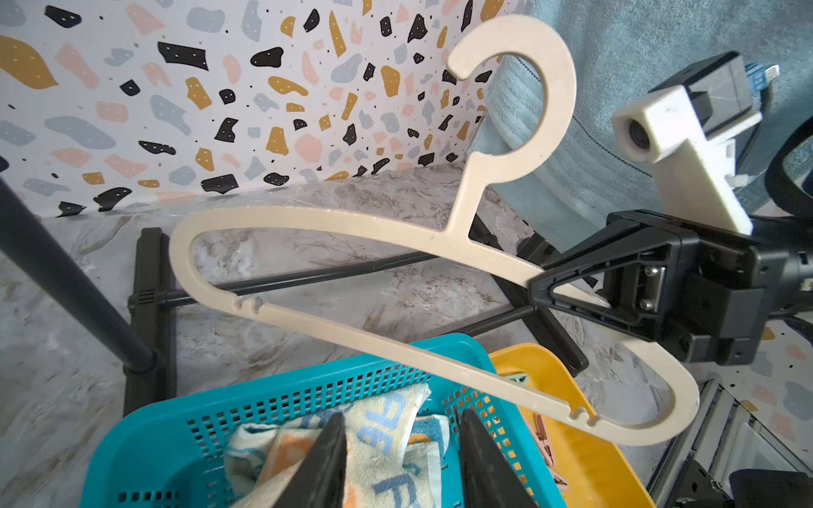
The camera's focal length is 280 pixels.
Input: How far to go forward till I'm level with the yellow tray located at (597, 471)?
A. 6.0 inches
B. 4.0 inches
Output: A
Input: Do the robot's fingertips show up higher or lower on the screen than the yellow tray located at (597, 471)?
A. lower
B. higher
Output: B
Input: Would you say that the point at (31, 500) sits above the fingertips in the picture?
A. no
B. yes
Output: A
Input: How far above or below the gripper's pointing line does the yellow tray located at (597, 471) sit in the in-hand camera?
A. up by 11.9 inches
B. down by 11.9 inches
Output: B
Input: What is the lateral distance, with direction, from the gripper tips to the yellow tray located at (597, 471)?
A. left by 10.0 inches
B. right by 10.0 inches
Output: B
